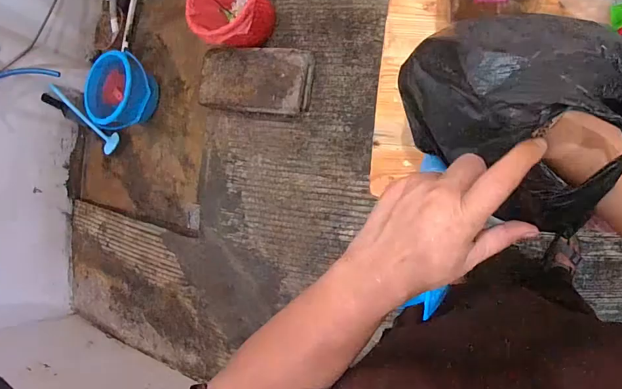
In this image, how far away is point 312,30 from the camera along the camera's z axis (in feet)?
4.088

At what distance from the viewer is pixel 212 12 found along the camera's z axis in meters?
1.185

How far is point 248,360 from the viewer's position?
32.0 cm

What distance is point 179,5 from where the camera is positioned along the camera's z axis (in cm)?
143.5

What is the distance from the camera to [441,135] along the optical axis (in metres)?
0.320

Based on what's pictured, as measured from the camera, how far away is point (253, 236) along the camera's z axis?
4.280ft

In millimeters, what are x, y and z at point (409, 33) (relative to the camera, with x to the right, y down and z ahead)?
(117, -203, 470)

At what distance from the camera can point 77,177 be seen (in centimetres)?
157.6

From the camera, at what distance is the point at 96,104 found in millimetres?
1329

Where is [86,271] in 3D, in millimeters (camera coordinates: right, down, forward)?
(-984, 340, 1507)

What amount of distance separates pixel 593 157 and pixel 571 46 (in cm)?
9.8

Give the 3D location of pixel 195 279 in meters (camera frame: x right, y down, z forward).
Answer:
(-0.424, 0.299, 1.378)

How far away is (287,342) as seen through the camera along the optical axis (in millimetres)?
306
